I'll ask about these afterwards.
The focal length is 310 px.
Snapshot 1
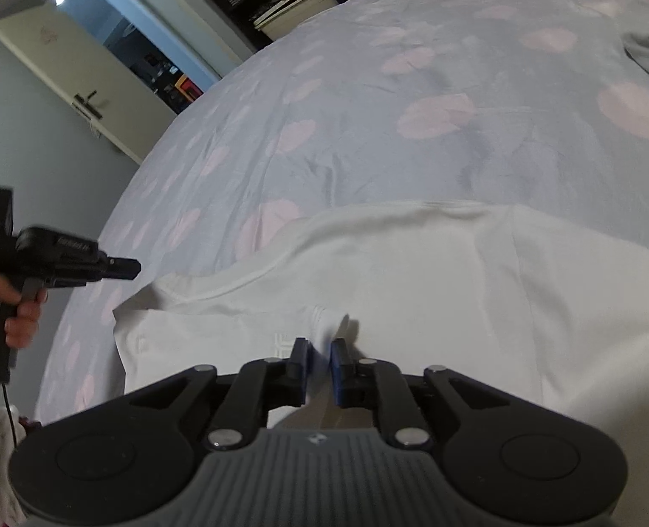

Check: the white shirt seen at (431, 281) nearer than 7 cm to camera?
Nope.
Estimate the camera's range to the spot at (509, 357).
12.1 cm.
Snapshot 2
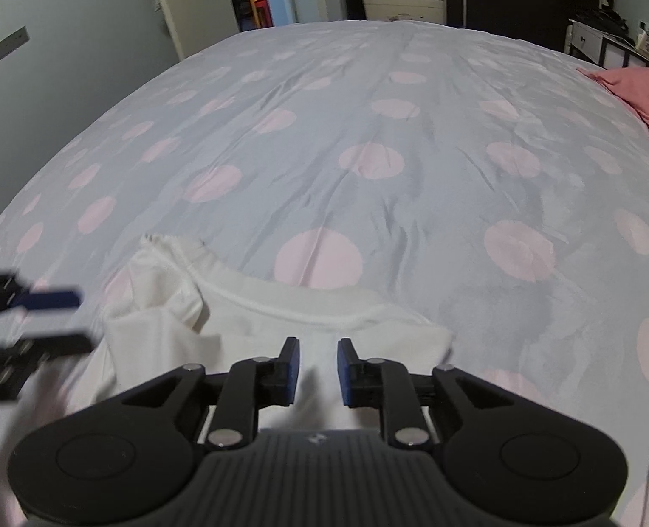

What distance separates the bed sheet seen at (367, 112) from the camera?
41.7 cm.
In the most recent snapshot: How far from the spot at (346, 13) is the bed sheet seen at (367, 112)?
199.8 cm.
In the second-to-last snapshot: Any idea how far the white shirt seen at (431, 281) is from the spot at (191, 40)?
379.6 cm.
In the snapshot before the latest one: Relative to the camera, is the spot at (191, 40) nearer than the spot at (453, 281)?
Nope.
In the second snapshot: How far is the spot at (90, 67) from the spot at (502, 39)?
194.4 cm.
